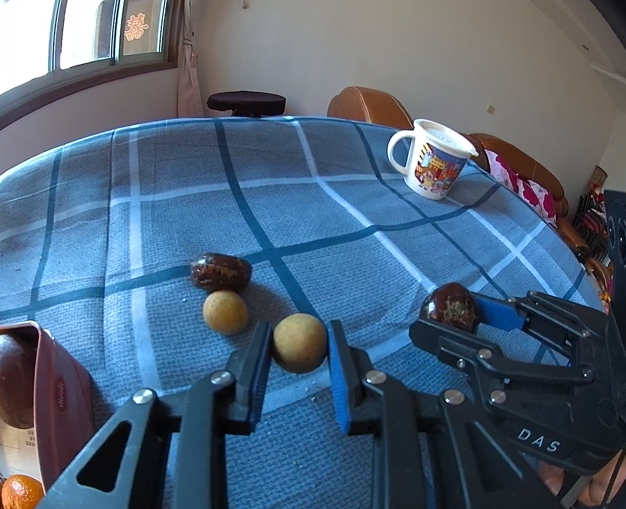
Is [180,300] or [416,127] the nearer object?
[180,300]

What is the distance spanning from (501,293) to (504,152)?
259.3cm

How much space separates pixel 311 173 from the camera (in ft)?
1.016

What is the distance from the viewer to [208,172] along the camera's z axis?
0.250m

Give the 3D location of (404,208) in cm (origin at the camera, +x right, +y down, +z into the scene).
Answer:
(11.4, -5.7, 30.7)

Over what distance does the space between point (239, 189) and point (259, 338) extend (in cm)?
19.1

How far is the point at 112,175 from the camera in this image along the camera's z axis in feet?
0.670

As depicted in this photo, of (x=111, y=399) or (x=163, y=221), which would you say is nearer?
(x=111, y=399)

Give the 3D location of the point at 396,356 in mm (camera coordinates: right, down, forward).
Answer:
(55, 65, 153)

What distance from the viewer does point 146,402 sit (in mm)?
58

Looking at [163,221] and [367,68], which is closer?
[163,221]

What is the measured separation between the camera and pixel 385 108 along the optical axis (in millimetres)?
1129

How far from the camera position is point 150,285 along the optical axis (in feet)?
0.496

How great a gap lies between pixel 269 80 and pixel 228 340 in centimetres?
238.0

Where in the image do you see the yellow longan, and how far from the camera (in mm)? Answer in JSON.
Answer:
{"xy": [299, 342], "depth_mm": 103}

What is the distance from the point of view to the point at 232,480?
0.082 meters

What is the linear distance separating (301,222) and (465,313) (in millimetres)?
160

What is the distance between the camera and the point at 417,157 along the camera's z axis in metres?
0.328
